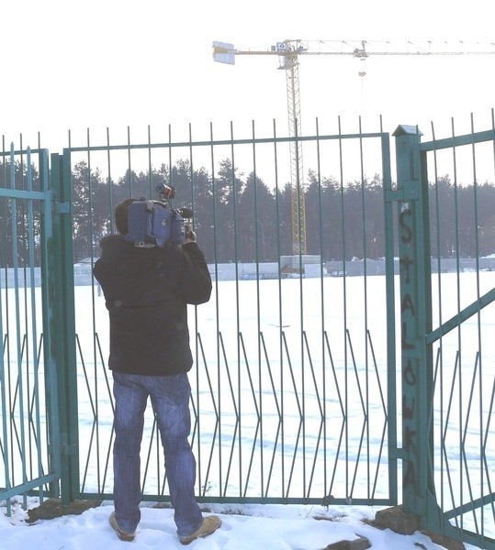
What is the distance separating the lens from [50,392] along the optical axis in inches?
172

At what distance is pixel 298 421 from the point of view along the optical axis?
24.0 feet

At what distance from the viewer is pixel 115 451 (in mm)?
3725

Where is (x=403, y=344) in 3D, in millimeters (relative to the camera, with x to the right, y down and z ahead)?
(952, 423, 4043)

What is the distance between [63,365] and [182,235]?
1433 millimetres

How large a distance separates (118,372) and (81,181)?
83.9ft

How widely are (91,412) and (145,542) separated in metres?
3.90

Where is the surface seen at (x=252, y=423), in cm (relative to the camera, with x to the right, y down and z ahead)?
(5, 160, 713)

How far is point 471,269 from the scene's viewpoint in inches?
1889

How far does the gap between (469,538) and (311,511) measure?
0.96 metres

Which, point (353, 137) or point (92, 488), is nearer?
point (353, 137)

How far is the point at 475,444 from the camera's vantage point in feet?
20.6

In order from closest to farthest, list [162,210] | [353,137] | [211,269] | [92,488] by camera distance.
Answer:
1. [162,210]
2. [353,137]
3. [92,488]
4. [211,269]

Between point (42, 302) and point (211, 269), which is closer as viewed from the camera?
point (42, 302)

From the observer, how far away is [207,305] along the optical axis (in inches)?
899

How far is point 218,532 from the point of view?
3.86 metres

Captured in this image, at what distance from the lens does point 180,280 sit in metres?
3.57

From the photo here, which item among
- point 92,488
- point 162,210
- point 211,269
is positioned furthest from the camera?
point 211,269

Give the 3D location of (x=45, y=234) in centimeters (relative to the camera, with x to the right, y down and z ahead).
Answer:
(-133, -27, 436)

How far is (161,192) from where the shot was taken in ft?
12.0

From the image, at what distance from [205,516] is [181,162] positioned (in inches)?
763

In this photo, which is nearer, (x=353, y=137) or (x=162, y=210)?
(x=162, y=210)

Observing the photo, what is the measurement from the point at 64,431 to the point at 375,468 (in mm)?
2622
